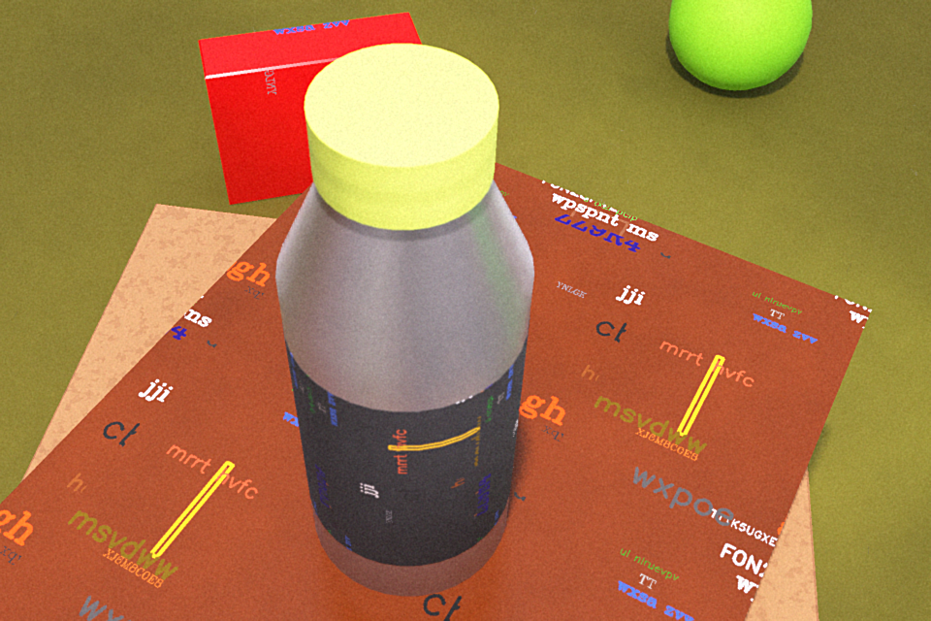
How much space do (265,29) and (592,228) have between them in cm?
30.9

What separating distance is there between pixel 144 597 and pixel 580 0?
17.46 inches

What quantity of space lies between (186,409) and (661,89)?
0.345 m

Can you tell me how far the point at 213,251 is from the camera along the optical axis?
333 mm

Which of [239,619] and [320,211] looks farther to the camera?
[239,619]

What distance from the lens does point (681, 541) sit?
0.837 ft

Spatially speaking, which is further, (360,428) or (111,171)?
(111,171)

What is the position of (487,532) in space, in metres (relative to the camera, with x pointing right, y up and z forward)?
(0.005, -0.049, 0.237)

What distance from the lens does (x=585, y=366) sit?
0.289 m

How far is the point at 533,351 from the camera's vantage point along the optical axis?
29.1 centimetres

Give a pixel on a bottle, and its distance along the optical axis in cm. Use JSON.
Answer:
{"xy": [405, 318], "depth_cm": 17.5}

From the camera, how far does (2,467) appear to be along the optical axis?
0.388 metres

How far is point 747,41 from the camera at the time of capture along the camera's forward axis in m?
0.499

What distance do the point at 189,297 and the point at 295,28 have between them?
0.561 ft

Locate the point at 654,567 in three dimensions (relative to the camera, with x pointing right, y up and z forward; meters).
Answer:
(0.044, -0.060, 0.251)

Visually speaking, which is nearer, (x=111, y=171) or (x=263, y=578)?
(x=263, y=578)

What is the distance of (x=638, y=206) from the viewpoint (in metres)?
0.486

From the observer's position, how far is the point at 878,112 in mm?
535
